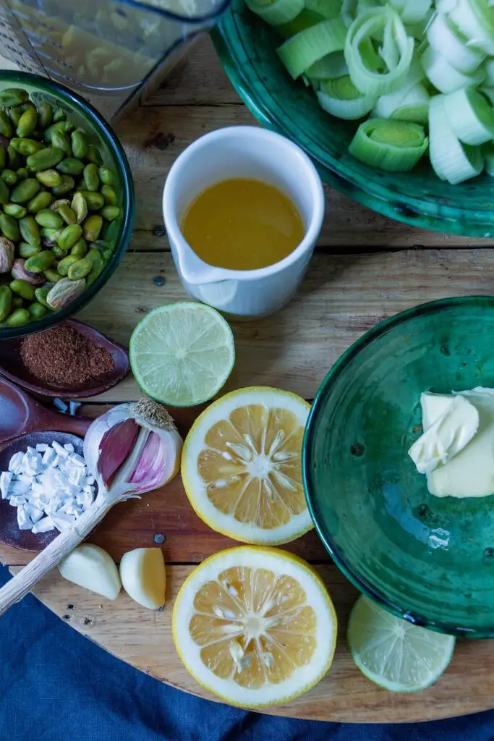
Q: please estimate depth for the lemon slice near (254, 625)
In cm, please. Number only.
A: 44.7
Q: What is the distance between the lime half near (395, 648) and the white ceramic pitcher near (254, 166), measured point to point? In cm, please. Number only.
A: 21.5
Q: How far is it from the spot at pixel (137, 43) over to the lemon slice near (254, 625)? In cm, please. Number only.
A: 24.5
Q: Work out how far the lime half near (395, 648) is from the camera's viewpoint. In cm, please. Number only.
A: 44.9
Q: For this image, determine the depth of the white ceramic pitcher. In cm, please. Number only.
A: 43.4
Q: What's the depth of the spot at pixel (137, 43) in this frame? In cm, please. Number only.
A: 40.3
